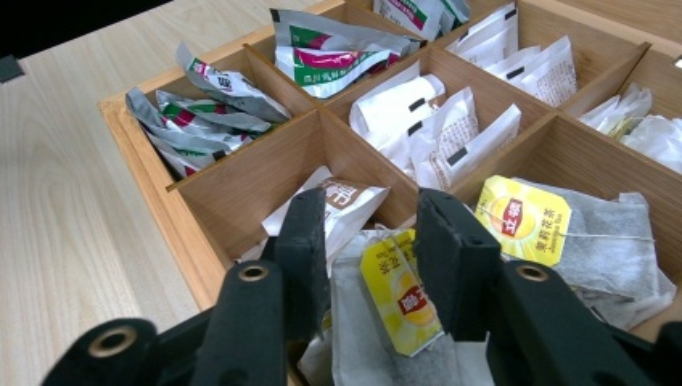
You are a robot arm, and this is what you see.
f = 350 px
Q1. What's the distance to the tea bag seen at (x=394, y=299) from the camera position? I need it in inches. Use a full sentence.
A1. Looking through the camera, the tea bag seen at (x=394, y=299) is about 3.9 inches away.

